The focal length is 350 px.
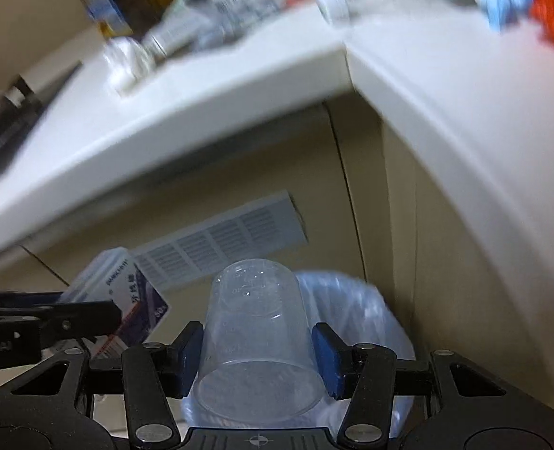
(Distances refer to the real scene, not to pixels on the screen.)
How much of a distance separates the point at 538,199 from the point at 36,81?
0.936 metres

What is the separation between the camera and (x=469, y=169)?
0.132 m

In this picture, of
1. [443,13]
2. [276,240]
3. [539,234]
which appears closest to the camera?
[539,234]

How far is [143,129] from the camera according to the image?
0.251 meters

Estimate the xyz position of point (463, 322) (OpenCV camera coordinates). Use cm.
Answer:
(14.9, 7.4, 24.9)

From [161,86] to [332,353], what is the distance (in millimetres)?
282

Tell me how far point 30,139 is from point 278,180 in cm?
33.0

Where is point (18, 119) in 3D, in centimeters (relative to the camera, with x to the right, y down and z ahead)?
(-42.4, -18.3, 46.2)

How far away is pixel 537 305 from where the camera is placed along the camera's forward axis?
0.103 meters

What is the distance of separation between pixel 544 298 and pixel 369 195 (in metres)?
0.286

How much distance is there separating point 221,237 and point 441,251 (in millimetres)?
225

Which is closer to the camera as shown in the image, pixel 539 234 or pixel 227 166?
pixel 539 234

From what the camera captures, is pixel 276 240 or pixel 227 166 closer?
pixel 227 166

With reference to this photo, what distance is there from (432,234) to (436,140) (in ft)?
0.459

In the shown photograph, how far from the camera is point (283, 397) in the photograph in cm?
11.1

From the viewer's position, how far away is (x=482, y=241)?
0.141 m

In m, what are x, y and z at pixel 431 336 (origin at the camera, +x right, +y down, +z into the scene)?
(0.178, 0.124, 0.368)

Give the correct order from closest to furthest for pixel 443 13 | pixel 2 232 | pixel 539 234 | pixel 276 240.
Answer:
pixel 539 234
pixel 443 13
pixel 2 232
pixel 276 240

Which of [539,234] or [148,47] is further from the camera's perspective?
[148,47]

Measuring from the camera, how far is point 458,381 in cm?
7.4

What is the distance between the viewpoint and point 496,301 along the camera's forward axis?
0.179 m

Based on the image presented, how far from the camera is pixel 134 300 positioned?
18.8 cm

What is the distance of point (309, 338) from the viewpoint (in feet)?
0.404
